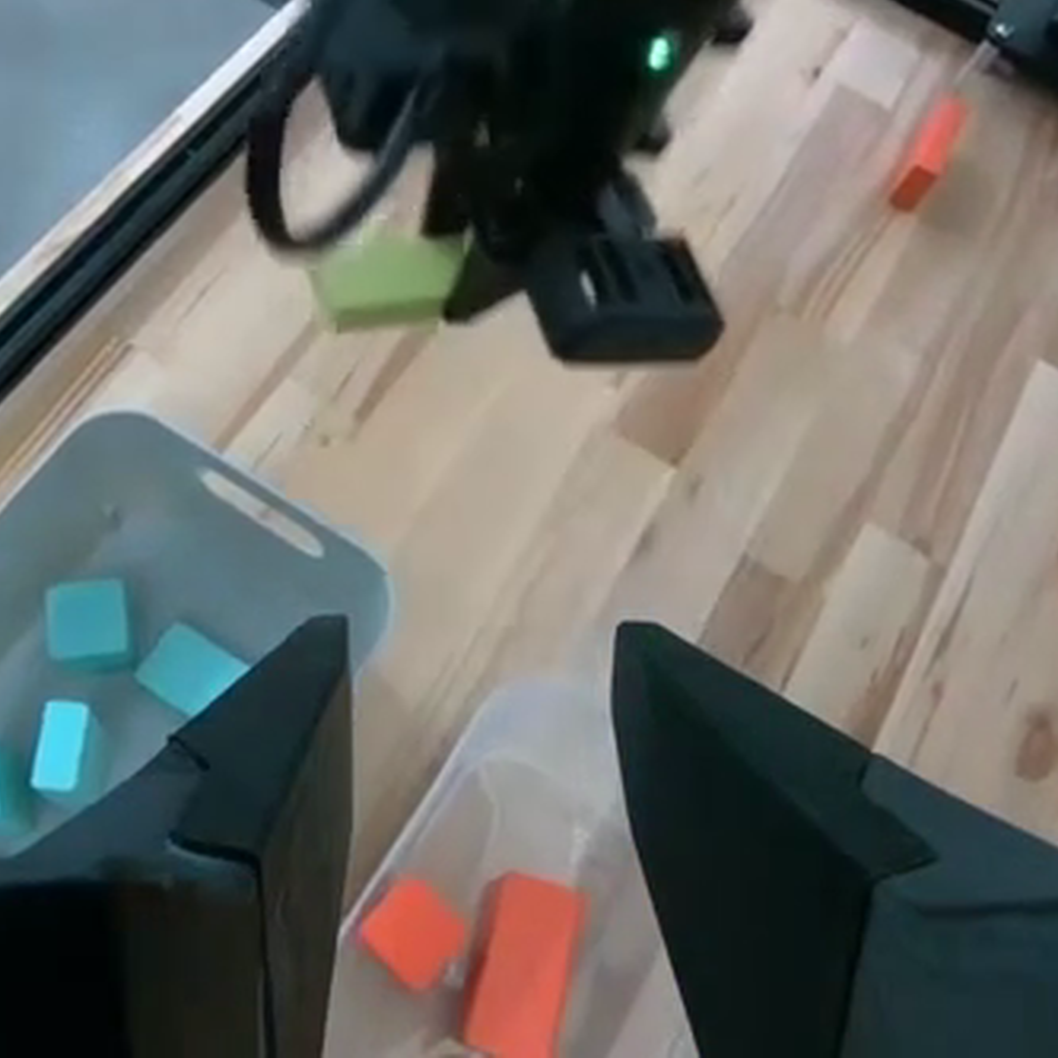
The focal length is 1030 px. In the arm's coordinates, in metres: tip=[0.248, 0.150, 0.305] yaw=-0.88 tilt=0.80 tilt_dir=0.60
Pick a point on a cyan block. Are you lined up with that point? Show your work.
Cyan block: at (192, 671)
Where the gripper would land if lowered vertically: (370, 902)
Gap right in the picture ~ -0.074 m
Gap up in the picture ~ 0.085 m
Picture right, in the arm's axes = (cos(yaw), sin(yaw)) = (cos(-0.88), sin(-0.88)) = (0.637, -0.771)
Picture up, in the arm's axes = (-sin(yaw), cos(yaw)) = (0.771, 0.637)
Move = gap right * picture right + gap up * picture up = -0.074 * (0.637, -0.771) + 0.085 * (0.771, 0.637) = (0.018, 0.111) m
Goal = tip + move = (0.248, 0.150) + (0.018, 0.111) = (0.266, 0.261) m
Length of the move = sqrt(0.018**2 + 0.111**2) = 0.112 m
Lined up (within 0.02 m)? 0.112 >= 0.02, so no
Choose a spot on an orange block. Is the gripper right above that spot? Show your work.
Orange block: at (522, 973)
Where the gripper would land if lowered vertically: (370, 902)
Gap right in the picture ~ 0.053 m
Gap up in the picture ~ -0.026 m
Picture right, in the arm's axes = (cos(yaw), sin(yaw)) = (cos(-0.88), sin(-0.88)) = (0.637, -0.771)
Picture up, in the arm's axes = (-sin(yaw), cos(yaw)) = (0.771, 0.637)
Move = gap right * picture right + gap up * picture up = 0.053 * (0.637, -0.771) + (-0.026) * (0.771, 0.637) = (0.014, -0.057) m
Goal = tip + move = (0.248, 0.150) + (0.014, -0.057) = (0.262, 0.093) m
Length of the move = sqrt(0.014**2 + (-0.057)**2) = 0.059 m
Lined up (within 0.02 m)? 0.059 >= 0.02, so no
